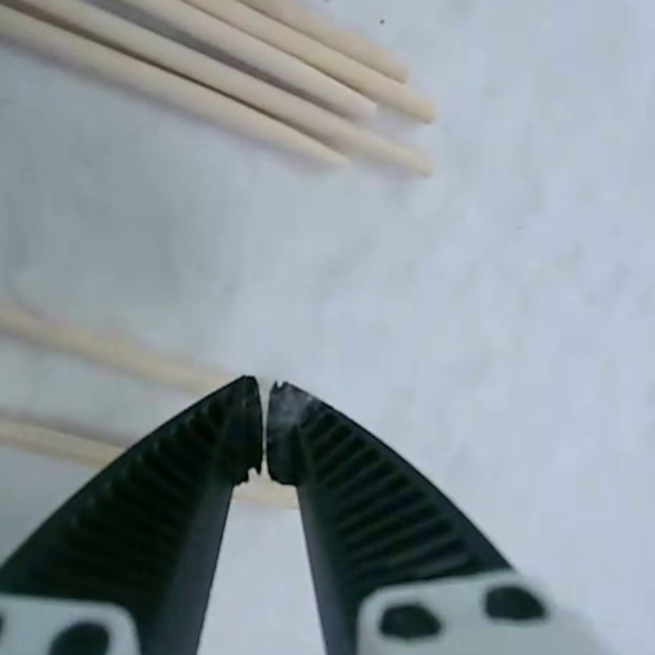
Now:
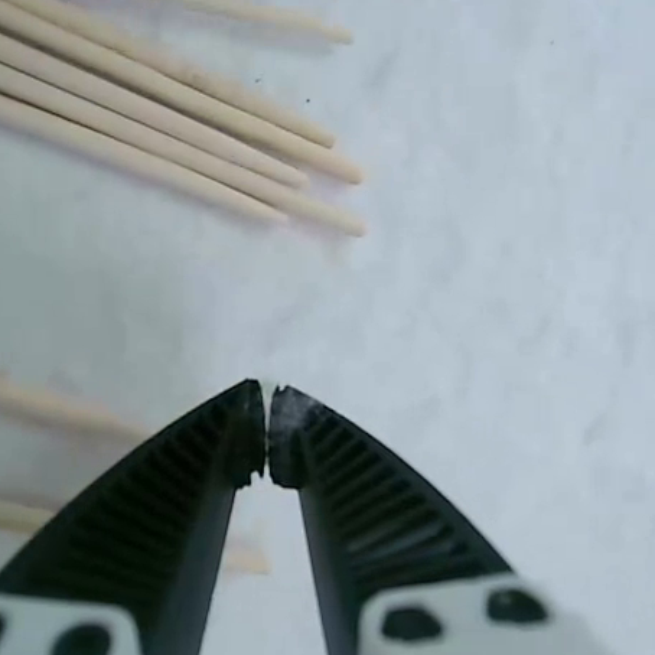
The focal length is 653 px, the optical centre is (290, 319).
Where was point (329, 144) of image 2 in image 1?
[402, 79]
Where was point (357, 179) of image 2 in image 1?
[428, 118]
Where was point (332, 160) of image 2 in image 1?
[404, 97]
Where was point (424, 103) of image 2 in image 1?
[518, 24]
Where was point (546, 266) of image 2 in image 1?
[636, 217]
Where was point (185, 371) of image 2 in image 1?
[235, 316]
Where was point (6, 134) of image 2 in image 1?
[61, 67]
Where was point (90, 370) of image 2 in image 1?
[143, 311]
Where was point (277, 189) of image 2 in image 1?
[341, 128]
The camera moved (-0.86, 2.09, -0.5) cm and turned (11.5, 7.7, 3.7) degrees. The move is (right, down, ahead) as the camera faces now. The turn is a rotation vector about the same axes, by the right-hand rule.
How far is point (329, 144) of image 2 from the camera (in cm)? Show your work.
Match in image 1: (402, 79)
Lens distortion: small
With the camera's turn undone = (402, 79) rotated by (-11.5, -7.7, -3.7) degrees = (299, 218)
Parallax in y = 218 - 144 = 74 px
Pixels from centre = 218 - 319 = -101 px
Depth = (focal length × move down - pixels from centre × move ahead) / parallax = (653 × 2.09 - (-101) × (-0.5)) / 74 = (1364.77 - 50.5) / 74 = 1314.27 / 74 = 17.8 cm
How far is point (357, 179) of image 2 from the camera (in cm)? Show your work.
Match in image 1: (428, 118)
Lens distortion: small
With the camera's turn undone = (428, 118) rotated by (-11.5, -7.7, -3.7) degrees = (326, 252)
Parallax in y = 252 - 179 = 73 px
Pixels from centre = 252 - 319 = -67 px
Depth = (focal length × move down - pixels from centre × move ahead) / parallax = (653 × 2.09 - (-67) × (-0.5)) / 73 = (1364.77 - 33.5) / 73 = 1331.27 / 73 = 18.2 cm
